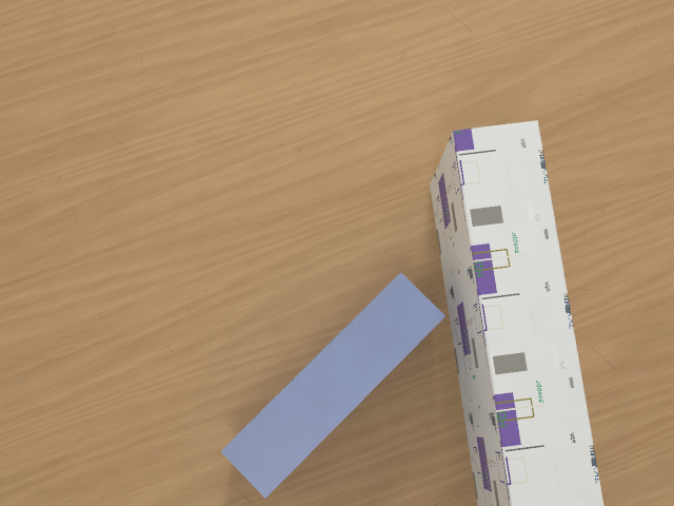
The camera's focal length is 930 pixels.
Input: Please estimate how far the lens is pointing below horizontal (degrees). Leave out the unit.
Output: 80
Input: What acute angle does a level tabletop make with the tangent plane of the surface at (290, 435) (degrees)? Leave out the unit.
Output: 0
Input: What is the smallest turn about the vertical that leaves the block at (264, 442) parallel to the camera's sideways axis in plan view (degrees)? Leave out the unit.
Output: 45
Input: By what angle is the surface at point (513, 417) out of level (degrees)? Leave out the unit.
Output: 0
